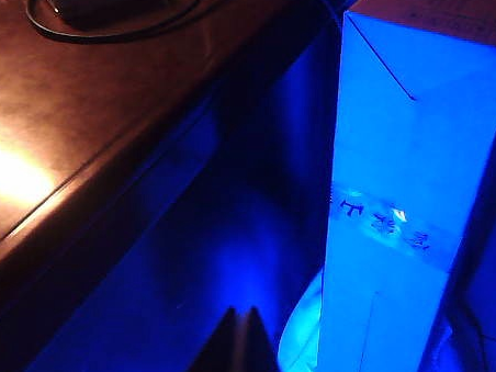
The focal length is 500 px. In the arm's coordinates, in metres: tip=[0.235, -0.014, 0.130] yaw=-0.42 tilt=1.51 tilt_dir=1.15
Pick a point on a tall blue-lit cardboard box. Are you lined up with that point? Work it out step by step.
Tall blue-lit cardboard box: pixel (425, 179)
Where the gripper would land if it went straight down: below the picture
Offset right in the picture ≈ 0.102 m
Offset up in the picture ≈ 0.232 m
Picture right, in the arm's axes = (cos(yaw), sin(yaw)) = (cos(-0.42), sin(-0.42)) = (0.913, -0.408)
Picture up, in the arm's axes = (-sin(yaw), cos(yaw)) = (0.408, 0.913)
Move = offset right × picture right + offset up × picture up = 0.102 × (0.913, -0.408) + 0.232 × (0.408, 0.913) = (0.188, 0.170) m
Target = tip + move = (0.235, -0.014) + (0.188, 0.170) = (0.423, 0.156) m
Length of the move = √(0.188² + 0.170²) = 0.253 m
Lined up (within 0.02 m)? 0.253 ≥ 0.02, so no
